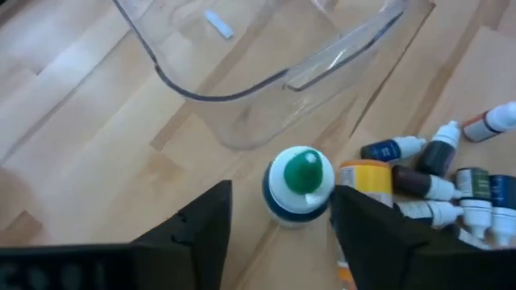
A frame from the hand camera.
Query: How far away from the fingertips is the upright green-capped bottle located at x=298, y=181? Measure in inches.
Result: 0.3
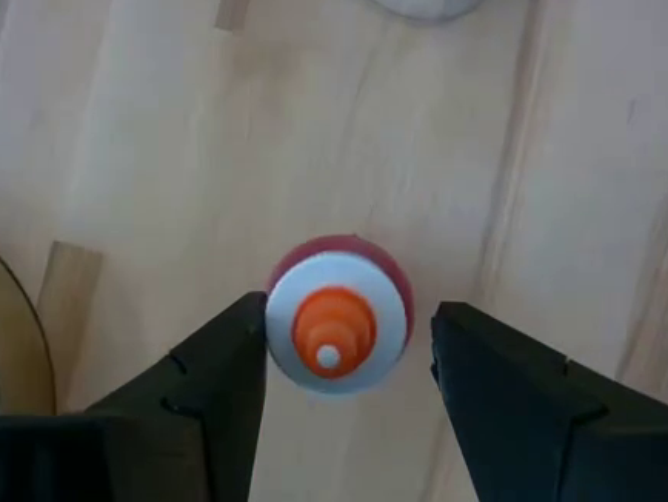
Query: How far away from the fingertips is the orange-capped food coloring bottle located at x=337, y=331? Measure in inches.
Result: 0.7
